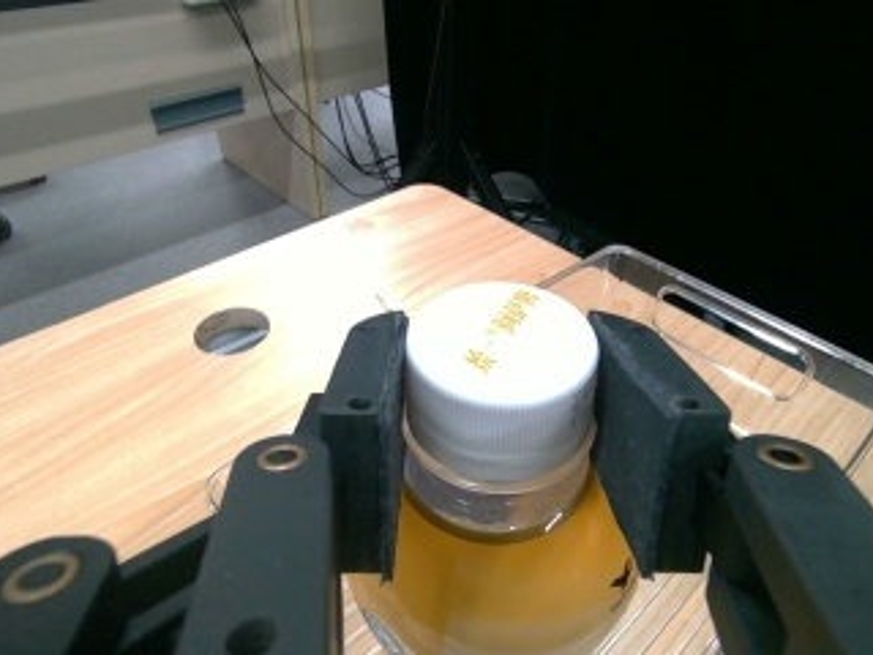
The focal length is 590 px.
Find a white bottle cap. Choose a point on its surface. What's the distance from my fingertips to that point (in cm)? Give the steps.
Where the fingertips would meet: pixel (488, 361), depth ≈ 11.2 cm
White bottle cap: pixel (500, 339), depth ≈ 8.3 cm
Forward = object depth - fingertip depth = 8.3 - 11.2 = -2.9 cm
Right of the fingertips ≈ -0.1 cm
Down from the fingertips ≈ -0.5 cm
Distance = √(forward² + right² + down²) = √((-2.9)² + (-0.1)² + (-0.5)²) = 2.9 cm
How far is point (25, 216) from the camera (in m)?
1.66
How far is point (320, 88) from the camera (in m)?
1.51
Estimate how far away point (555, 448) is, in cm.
7.8
